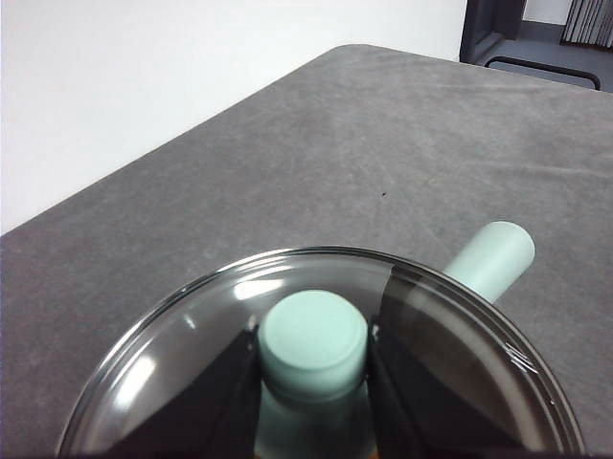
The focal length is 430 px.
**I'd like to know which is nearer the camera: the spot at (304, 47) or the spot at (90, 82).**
spot at (90, 82)

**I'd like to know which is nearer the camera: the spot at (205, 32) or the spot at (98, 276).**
spot at (98, 276)

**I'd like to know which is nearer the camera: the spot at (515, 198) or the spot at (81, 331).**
spot at (81, 331)

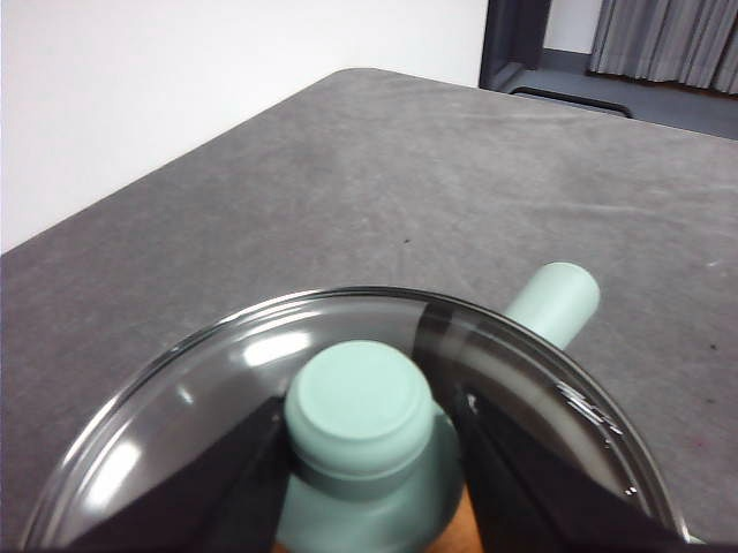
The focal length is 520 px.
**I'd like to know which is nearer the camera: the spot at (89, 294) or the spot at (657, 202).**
spot at (89, 294)

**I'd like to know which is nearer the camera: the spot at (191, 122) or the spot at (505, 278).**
spot at (505, 278)

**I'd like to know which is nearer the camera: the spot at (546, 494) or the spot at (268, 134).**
spot at (546, 494)

